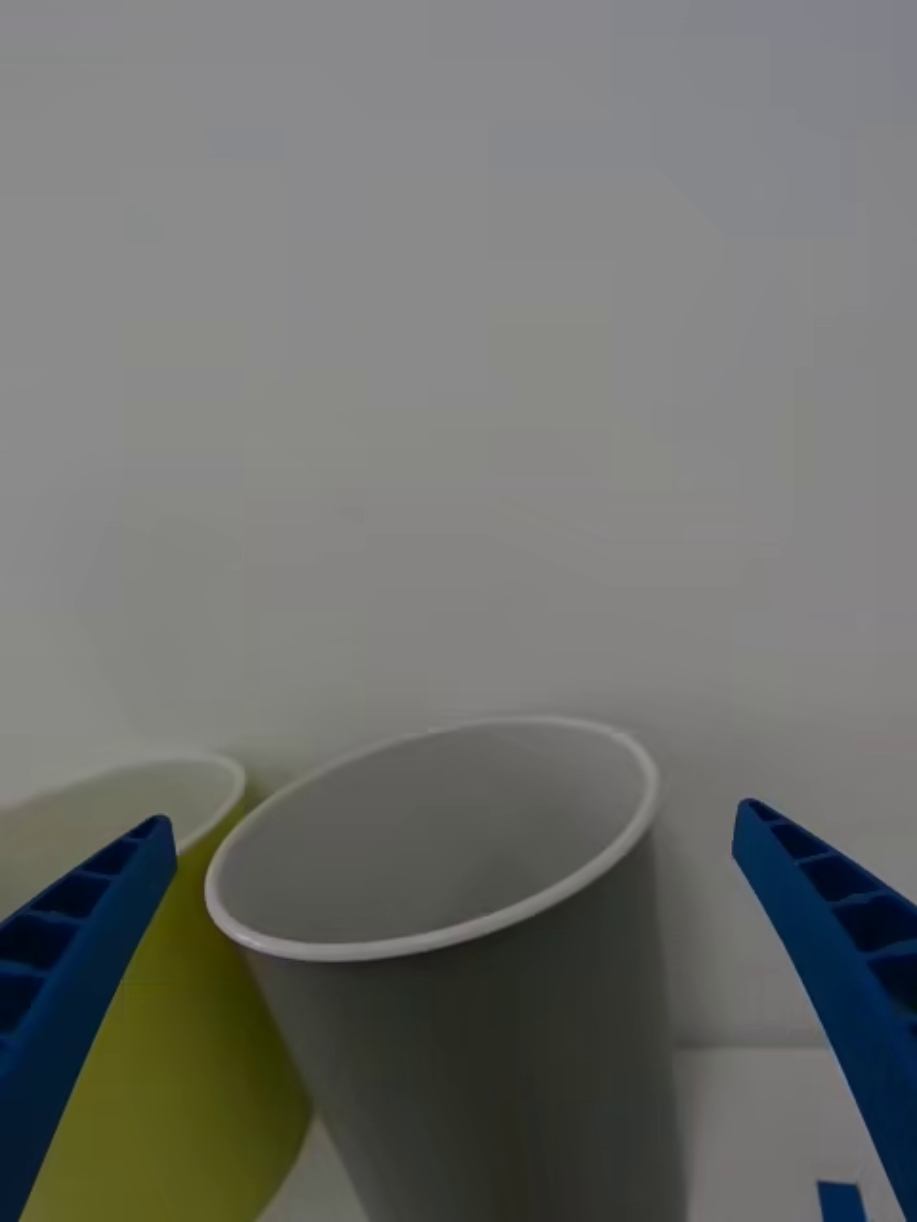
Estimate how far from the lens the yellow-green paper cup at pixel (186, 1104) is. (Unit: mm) 386mm
